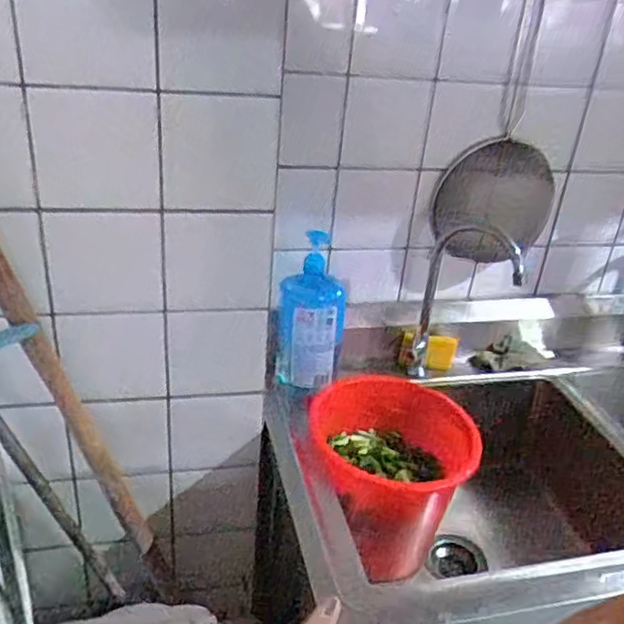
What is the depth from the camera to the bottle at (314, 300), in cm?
107.6
